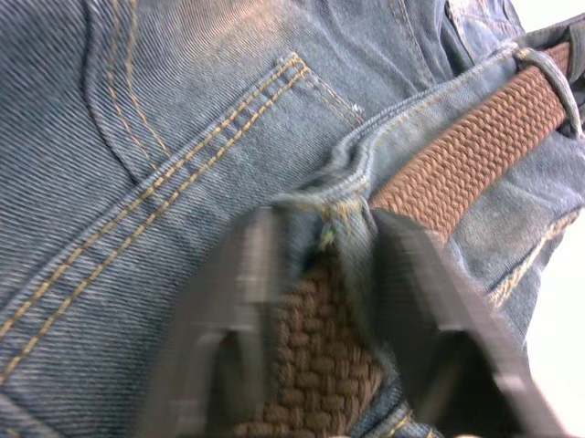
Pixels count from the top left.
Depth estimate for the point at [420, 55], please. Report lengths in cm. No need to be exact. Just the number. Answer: 17
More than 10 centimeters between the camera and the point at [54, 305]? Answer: nope
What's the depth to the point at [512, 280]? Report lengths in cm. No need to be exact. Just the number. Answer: 12
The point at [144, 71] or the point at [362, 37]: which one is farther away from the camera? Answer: point at [362, 37]
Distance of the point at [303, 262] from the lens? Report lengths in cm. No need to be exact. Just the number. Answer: 9
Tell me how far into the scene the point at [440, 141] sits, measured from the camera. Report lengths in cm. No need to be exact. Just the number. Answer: 12
